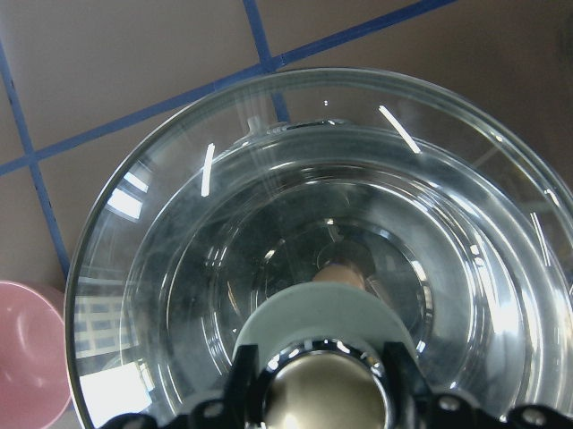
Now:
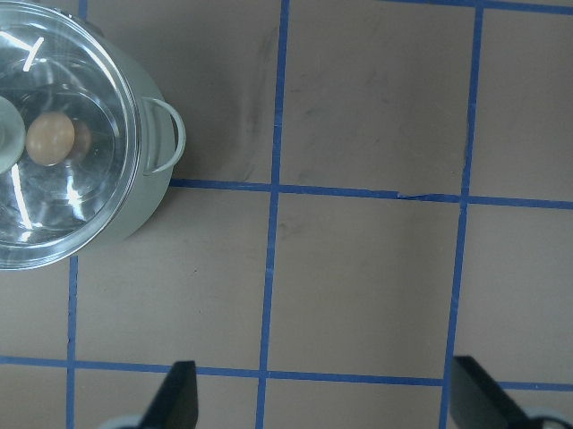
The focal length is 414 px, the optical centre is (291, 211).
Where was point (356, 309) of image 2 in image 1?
out of view
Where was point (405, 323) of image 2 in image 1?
out of view
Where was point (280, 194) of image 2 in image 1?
out of view
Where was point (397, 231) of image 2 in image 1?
out of view
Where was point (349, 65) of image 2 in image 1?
out of view
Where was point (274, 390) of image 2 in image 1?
out of view
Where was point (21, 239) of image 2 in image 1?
out of view
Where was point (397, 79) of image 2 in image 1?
out of view
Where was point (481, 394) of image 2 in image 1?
on the gripper
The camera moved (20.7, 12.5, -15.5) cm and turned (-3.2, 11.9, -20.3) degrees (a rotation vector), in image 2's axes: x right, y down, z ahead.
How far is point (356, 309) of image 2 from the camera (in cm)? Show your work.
Match in image 1: out of view, so can't triangulate
Estimated depth: about 52.7 cm
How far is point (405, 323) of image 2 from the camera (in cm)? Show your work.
Match in image 1: out of view, so can't triangulate
Estimated depth: about 53.0 cm
